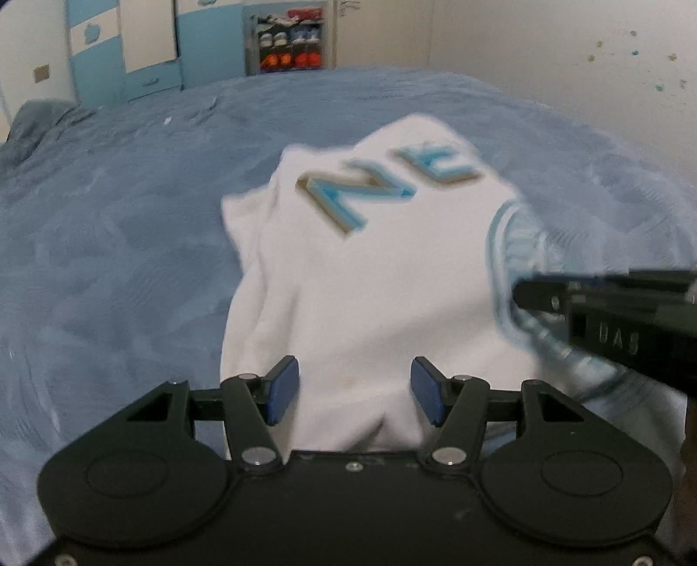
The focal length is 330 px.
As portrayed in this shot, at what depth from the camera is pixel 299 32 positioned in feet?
5.525

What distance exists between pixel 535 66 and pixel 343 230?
6.194 ft

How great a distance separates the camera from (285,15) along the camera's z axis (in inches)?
63.67

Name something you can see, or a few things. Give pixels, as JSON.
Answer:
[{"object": "white shirt", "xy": [374, 278]}]

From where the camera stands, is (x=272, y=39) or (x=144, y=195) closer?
(x=144, y=195)

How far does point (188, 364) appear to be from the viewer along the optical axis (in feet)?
0.561

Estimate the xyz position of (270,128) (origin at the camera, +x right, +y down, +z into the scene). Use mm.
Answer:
(-141, -251, 460)

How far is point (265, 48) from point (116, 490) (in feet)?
7.874

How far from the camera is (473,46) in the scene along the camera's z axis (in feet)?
5.539

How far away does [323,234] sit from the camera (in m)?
0.208

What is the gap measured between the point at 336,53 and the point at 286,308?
2.532 m

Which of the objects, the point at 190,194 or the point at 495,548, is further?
the point at 190,194

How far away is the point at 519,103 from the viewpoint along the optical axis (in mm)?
633

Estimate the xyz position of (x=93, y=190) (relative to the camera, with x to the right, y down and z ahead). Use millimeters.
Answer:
(-398, -144, 351)

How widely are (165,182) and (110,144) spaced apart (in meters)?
0.391

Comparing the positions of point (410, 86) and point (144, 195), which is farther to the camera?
point (410, 86)

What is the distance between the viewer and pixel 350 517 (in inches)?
1.80

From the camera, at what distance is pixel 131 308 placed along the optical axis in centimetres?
20.0
